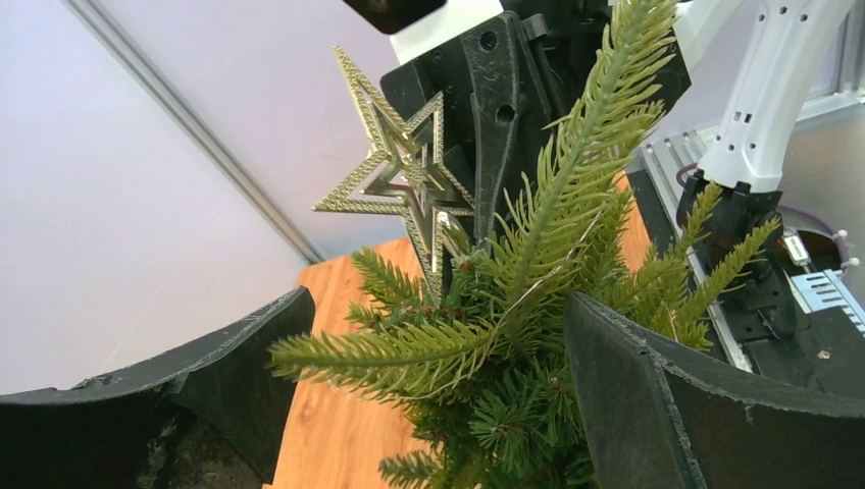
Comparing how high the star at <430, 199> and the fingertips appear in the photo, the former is higher.
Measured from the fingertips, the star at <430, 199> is 4.0 cm away.
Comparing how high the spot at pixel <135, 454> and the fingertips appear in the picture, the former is lower.
